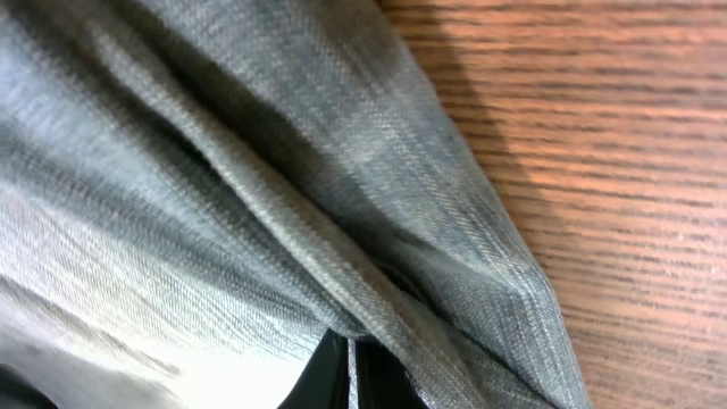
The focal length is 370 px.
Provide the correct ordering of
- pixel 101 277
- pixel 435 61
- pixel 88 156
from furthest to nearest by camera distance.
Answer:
1. pixel 101 277
2. pixel 88 156
3. pixel 435 61

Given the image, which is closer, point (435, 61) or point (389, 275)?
point (435, 61)

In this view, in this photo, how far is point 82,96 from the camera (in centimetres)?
7.4

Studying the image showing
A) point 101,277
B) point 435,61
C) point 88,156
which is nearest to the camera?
point 435,61

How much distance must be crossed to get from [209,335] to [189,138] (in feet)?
0.212

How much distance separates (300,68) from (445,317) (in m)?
0.063

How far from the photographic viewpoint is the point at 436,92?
0.065 m

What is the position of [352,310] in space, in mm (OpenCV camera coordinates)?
(-2, 24, 82)

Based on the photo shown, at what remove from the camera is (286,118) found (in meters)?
0.071

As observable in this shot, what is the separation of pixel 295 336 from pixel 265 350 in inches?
0.61

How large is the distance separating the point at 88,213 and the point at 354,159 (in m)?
0.071

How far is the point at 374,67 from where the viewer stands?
0.063 metres

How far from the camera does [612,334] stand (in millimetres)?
80

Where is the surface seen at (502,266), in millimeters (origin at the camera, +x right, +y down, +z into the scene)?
(29, 13, 76)

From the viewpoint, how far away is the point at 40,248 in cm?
11.2

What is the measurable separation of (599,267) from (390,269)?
4.2 cm

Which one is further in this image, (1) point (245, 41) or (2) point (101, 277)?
(2) point (101, 277)

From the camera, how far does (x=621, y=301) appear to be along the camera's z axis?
0.075 meters

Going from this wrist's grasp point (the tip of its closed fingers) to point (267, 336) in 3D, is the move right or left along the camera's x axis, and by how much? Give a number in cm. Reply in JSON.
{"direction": "left", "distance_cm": 2.6}

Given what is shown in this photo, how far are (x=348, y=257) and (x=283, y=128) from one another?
3.0 cm

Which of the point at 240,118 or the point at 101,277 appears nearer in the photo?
the point at 240,118

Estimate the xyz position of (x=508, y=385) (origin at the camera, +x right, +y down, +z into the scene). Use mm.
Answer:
(36, 45, 90)

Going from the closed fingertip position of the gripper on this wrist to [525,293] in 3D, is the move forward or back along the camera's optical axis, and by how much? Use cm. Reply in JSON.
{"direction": "back", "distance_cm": 1.7}

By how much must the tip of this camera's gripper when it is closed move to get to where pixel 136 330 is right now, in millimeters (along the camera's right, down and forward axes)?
(-74, 7, 27)

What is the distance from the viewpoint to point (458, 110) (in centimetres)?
6.5

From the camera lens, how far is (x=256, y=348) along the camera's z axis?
110mm

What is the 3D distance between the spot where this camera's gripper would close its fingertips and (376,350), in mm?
21
